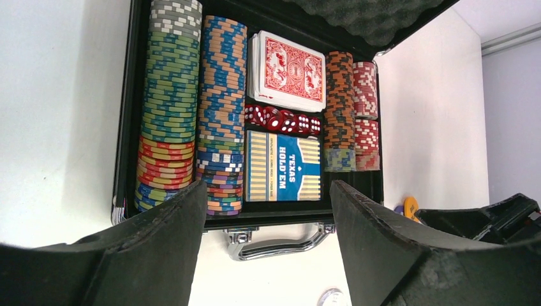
Input: The silver handle at (275,248) — how far ahead of the fingertips along the approach axis?
Output: 2.3 centimeters
Input: What is the lateral distance, with direction, from the gripper tips to the silver handle at (275,248)?
Output: right 0.5 centimeters
